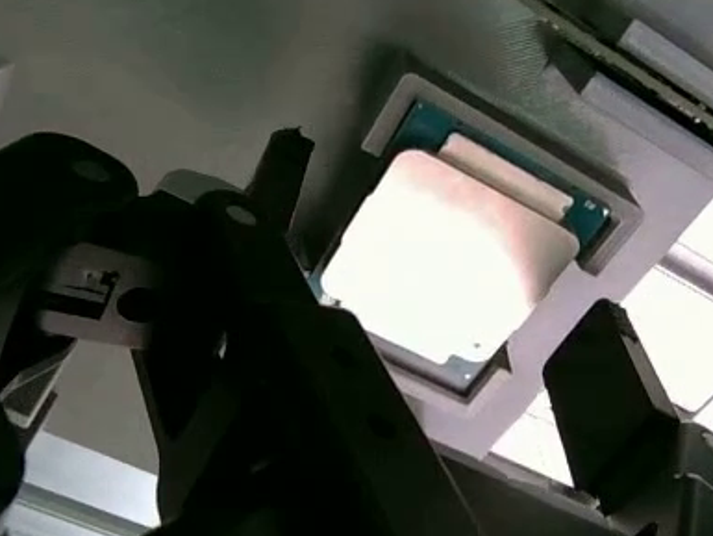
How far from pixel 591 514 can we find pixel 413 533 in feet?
0.12

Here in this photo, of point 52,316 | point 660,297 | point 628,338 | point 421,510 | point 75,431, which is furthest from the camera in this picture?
point 75,431

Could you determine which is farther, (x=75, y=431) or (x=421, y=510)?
(x=75, y=431)

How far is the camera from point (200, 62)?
0.15 m

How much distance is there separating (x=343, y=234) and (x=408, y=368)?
40mm

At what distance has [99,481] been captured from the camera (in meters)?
0.21

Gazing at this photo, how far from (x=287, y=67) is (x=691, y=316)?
0.12 metres

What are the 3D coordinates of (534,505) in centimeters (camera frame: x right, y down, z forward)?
(2.1, 2.8, 8.6)

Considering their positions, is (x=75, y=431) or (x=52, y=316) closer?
(x=52, y=316)

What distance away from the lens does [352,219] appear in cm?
14.6

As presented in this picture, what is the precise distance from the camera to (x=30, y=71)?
0.15 m

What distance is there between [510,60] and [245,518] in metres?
0.11

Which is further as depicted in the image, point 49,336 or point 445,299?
point 445,299

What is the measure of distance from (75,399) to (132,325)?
3.91 inches

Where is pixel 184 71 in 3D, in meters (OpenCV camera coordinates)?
(-0.034, -0.039, 0.149)

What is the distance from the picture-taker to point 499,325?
0.517 feet

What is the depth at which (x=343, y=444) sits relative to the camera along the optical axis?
0.07m

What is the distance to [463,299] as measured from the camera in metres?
0.15

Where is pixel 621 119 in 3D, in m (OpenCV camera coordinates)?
(0.047, -0.026, 0.129)

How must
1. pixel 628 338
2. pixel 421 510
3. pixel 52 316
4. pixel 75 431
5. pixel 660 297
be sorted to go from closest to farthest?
pixel 421 510
pixel 52 316
pixel 628 338
pixel 660 297
pixel 75 431

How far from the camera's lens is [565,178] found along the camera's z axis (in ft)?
0.47

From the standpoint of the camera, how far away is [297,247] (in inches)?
6.47
